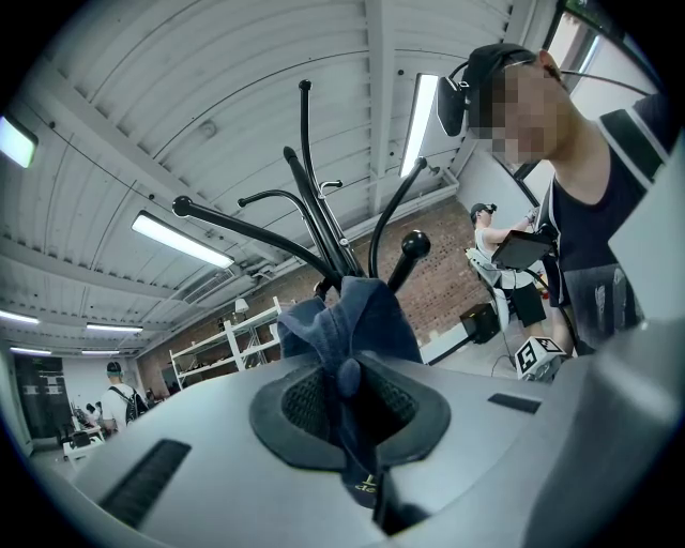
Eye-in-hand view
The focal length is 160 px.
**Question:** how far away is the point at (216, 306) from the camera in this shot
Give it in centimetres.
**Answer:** Close to 280.7 centimetres.

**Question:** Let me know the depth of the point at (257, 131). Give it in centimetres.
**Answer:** Estimated at 97.0 centimetres.

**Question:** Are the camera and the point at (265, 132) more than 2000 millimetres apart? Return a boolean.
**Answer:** False

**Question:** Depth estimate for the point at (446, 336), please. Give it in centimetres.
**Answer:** Estimated at 227.4 centimetres.

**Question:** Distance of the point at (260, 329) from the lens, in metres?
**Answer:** It's 2.654 metres away.

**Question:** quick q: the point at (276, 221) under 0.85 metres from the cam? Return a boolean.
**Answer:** False

